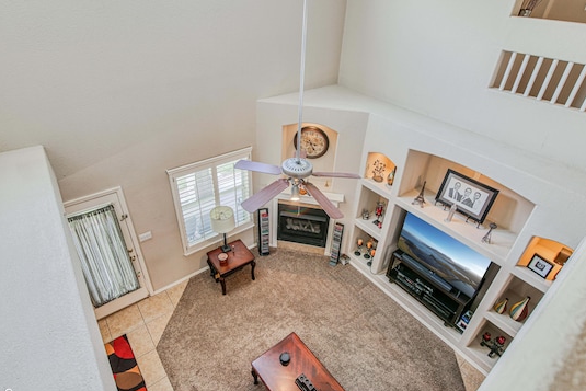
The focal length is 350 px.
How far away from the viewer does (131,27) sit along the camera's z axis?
3.83 metres

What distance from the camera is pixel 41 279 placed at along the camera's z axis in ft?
7.07

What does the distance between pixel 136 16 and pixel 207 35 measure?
0.88m

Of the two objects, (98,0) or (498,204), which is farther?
(498,204)

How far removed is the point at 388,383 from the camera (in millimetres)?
4689

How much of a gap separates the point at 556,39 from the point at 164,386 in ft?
19.8

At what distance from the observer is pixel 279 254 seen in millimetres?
6504

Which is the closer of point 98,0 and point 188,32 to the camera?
point 98,0

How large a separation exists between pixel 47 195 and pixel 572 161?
17.1ft

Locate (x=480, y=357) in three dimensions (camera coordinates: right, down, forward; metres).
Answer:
(2.53, 2.18, 4.93)

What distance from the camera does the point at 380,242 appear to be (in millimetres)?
5749

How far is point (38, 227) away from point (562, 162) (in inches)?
200

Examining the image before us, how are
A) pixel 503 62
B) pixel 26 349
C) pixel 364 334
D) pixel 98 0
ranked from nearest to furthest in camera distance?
pixel 26 349 < pixel 98 0 < pixel 503 62 < pixel 364 334

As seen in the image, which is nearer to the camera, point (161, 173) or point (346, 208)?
point (161, 173)

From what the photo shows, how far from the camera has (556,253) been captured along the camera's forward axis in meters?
4.14

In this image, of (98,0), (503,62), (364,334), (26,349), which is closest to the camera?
(26,349)

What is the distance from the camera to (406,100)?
5.27 metres

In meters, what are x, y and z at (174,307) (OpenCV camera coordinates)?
(-1.84, 1.73, 5.54)

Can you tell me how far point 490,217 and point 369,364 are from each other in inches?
101

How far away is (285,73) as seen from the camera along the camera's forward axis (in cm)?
538

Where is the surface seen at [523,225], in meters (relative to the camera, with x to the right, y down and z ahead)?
(2.88, 0.36, 4.51)

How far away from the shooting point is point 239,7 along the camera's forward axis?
450cm

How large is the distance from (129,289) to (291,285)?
99.6 inches
